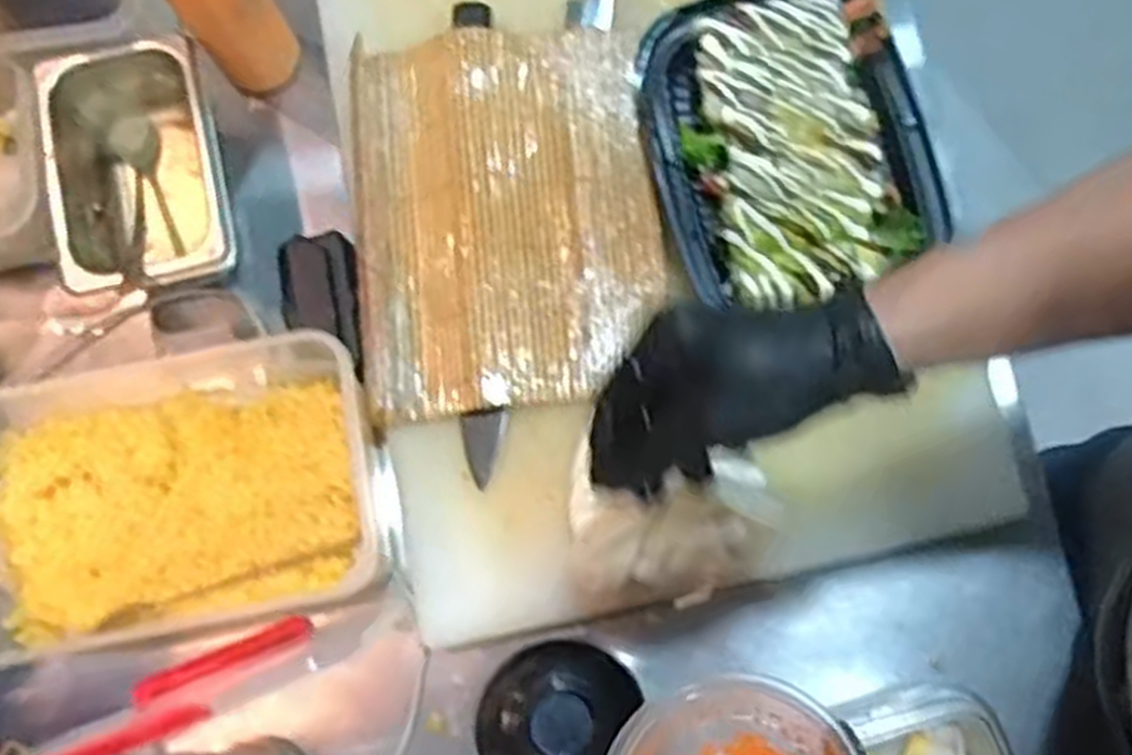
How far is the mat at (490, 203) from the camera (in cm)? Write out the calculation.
Edges: (495, 28), (495, 410)
Physical span ≈ 25.9 cm
Span in pixels = 410 - 28 = 382 px
Focal length ≈ 980 px
Distance = focal length × physical span / span in pixels = 980 × 25.9 / 382 = 66.4 cm
